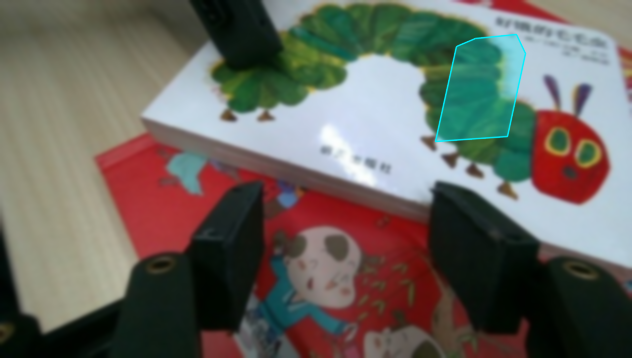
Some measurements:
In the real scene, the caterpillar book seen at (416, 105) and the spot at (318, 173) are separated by 2.0 in, point to point.
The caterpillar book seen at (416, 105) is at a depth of 5.0 in.
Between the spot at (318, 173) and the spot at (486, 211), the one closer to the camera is the spot at (486, 211).
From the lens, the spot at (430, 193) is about 3.6 in away.
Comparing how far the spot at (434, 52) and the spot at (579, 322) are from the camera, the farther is the spot at (434, 52).
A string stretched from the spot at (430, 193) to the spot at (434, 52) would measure 3.3 in.
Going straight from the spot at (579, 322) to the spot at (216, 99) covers 4.9 in.
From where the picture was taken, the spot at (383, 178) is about 4.3 in away.
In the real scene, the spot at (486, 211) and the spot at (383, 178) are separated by 1.6 in, point to point.
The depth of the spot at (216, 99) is 5.0 in.
